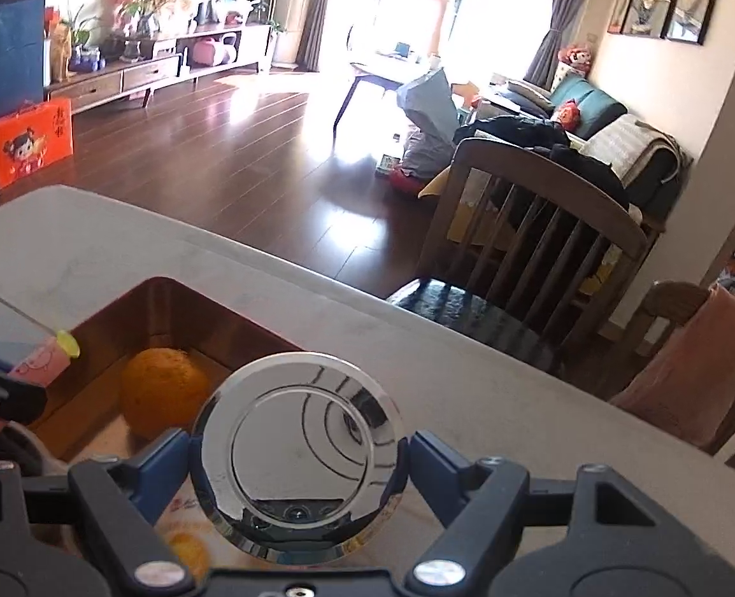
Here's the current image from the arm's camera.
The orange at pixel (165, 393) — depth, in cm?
Roughly 23.0 centimetres from the viewpoint.
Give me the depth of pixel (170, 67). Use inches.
About 104.4 inches from the camera.
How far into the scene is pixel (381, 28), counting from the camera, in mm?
Close to 4074 millimetres.
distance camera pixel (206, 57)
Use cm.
Approximately 307.4 centimetres.
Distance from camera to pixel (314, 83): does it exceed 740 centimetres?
no
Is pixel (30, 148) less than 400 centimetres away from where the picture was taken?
yes
